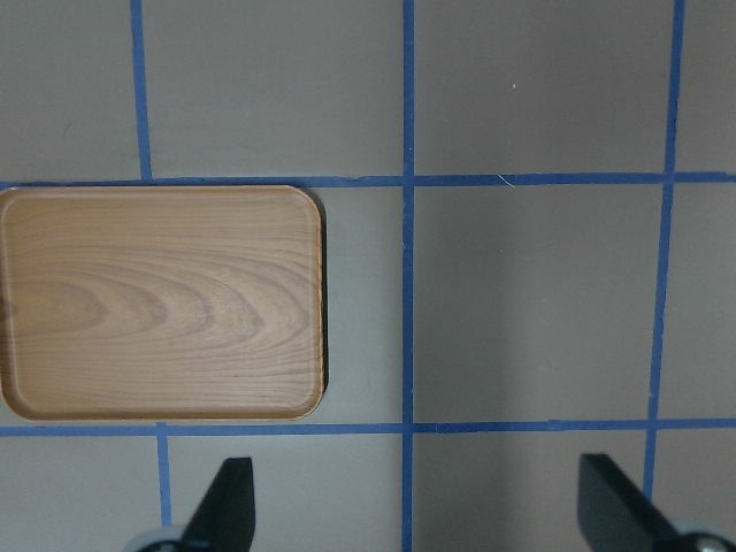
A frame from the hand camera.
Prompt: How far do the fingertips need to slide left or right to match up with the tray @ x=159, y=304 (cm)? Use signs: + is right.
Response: -21.7

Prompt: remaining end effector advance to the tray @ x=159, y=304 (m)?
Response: 0.348

